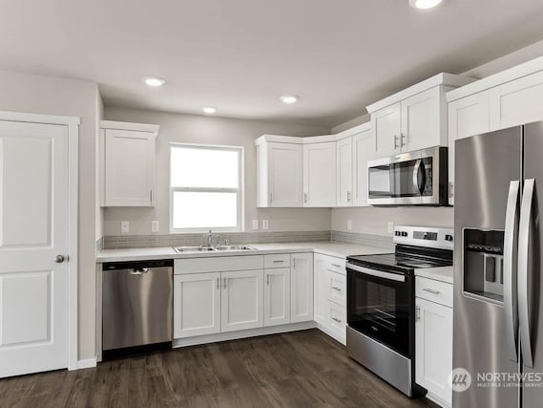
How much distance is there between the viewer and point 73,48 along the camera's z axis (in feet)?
7.49

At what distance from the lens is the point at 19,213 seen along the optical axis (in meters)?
2.67

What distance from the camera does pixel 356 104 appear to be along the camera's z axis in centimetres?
366

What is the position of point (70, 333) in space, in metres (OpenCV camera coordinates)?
(-1.72, 1.10, 2.80)

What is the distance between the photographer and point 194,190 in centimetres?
402

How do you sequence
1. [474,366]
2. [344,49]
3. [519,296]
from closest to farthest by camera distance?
1. [519,296]
2. [474,366]
3. [344,49]

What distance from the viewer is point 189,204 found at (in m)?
4.01

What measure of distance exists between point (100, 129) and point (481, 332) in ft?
11.2

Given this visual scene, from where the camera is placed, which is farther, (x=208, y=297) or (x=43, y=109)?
(x=208, y=297)

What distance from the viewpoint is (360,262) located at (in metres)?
2.93

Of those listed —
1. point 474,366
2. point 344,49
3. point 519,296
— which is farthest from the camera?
point 344,49

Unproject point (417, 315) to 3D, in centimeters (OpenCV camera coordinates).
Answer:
(103, 79, 240)

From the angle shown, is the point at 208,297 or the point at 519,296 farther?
the point at 208,297

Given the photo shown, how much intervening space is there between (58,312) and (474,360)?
9.99 ft

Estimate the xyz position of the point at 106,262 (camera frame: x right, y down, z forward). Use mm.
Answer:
(-1481, 522, 2956)

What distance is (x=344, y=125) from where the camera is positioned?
14.6ft

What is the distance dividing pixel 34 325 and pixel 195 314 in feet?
4.40

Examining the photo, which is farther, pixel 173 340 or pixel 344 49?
pixel 173 340

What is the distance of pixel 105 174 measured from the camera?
3243mm

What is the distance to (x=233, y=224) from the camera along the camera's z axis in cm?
419

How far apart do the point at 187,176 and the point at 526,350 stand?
3.41 m

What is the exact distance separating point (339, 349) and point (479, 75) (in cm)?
267

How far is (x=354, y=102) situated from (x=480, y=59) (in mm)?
1234
